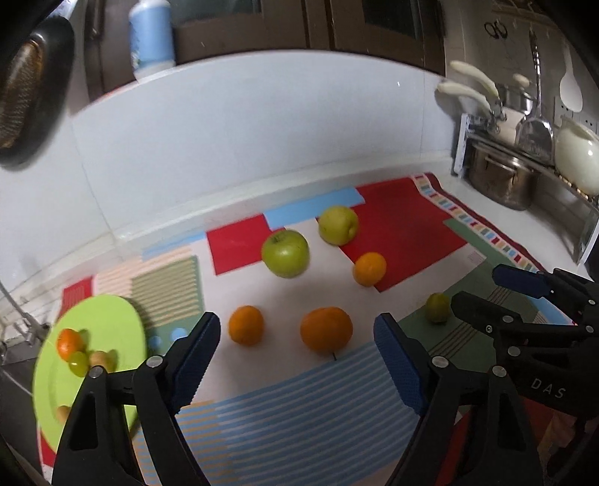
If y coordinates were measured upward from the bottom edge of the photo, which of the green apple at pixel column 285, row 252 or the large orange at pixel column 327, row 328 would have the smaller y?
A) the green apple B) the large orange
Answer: B)
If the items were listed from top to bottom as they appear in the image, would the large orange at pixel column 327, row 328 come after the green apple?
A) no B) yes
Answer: B)
